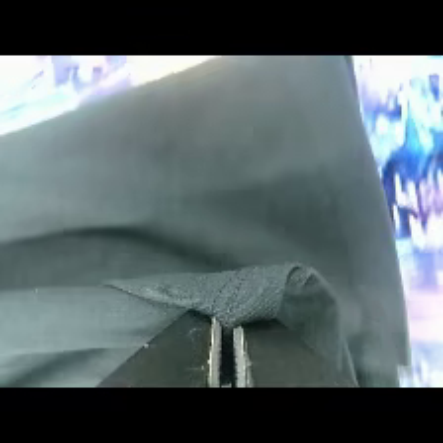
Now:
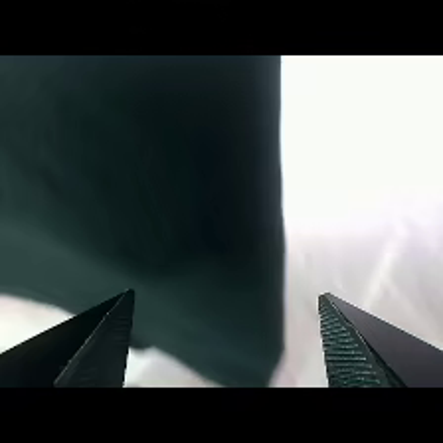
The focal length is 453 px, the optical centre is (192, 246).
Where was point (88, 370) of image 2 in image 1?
on the gripper
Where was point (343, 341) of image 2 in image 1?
on the gripper
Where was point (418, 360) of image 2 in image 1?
on the gripper
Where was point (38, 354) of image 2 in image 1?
on the gripper
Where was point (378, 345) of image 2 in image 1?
on the gripper
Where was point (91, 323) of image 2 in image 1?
on the gripper
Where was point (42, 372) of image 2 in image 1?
on the gripper
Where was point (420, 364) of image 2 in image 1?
on the gripper
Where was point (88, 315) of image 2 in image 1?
on the gripper
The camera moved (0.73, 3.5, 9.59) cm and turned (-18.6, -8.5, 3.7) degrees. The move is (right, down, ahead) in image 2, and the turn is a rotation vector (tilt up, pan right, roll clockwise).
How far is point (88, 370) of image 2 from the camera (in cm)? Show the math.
Same point in image 1: it moves with the camera, so can't triangulate
Estimated depth ≈ 12.4 cm
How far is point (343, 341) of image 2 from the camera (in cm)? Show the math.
Same point in image 1: it moves with the camera, so can't triangulate
Estimated depth ≈ 14.3 cm
